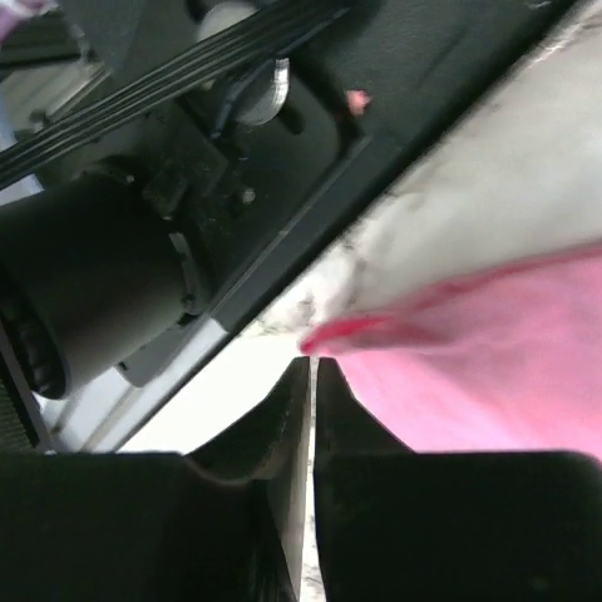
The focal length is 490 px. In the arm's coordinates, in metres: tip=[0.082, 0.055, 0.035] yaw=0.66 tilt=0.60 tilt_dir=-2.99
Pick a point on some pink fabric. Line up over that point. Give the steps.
Pink fabric: pixel (595, 351)
Where the gripper would land: (346, 333)
Offset right in the image ≈ 0.070 m
Offset up in the image ≈ 0.020 m, after correcting for the viewing angle (in raw pixels, the point is below the landing spot)
Image right, in the arm's axes = (cos(yaw), sin(yaw)) = (cos(0.66), sin(0.66)) = (0.790, 0.613)
Image up, in the arm's axes = (-sin(yaw), cos(yaw)) = (-0.613, 0.790)
Move = offset right · image right + offset up · image up = 0.070 · (0.790, 0.613) + 0.020 · (-0.613, 0.790) = (0.043, 0.059) m
Target = tip + move = (0.082, 0.055) + (0.043, 0.059) = (0.125, 0.114) m
Distance to move = √(0.043² + 0.059²) = 0.073 m
Lined up before moving (within 0.02 m)? 0.073 ≥ 0.02, so no
